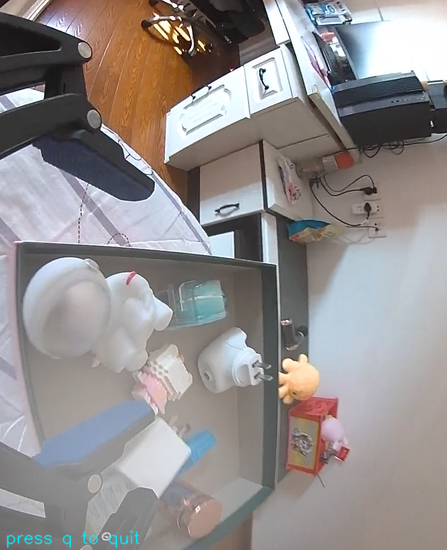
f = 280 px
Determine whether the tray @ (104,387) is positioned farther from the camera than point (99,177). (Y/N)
Y
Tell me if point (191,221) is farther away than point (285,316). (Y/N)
N
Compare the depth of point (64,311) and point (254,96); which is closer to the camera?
Point (64,311)
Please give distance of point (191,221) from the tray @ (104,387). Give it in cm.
About 17.7 cm
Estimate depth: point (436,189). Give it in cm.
About 88.1 cm
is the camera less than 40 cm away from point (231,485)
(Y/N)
Y
